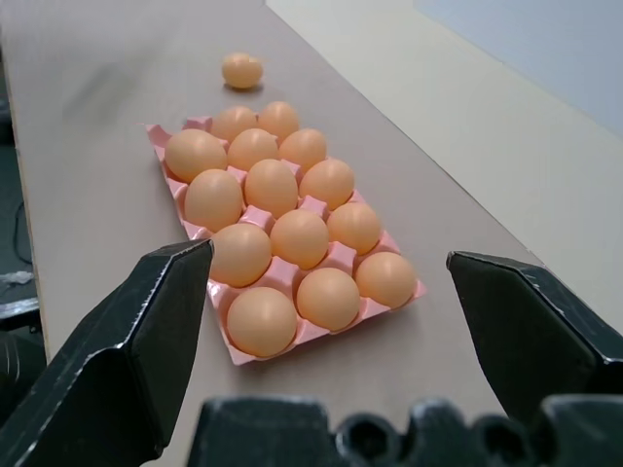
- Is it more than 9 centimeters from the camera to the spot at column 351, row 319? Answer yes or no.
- yes
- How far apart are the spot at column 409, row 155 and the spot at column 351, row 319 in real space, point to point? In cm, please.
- 25.6 centimeters
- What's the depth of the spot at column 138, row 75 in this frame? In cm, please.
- 43.8 centimeters
